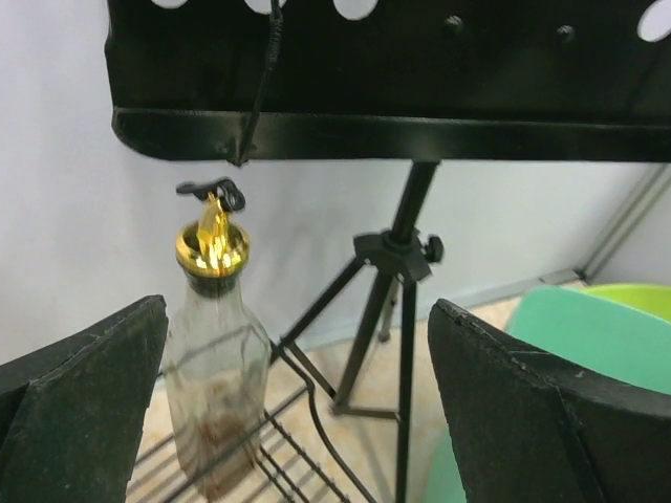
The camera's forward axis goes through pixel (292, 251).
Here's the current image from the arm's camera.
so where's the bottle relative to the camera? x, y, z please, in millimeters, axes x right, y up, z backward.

(-44, -64, -257)

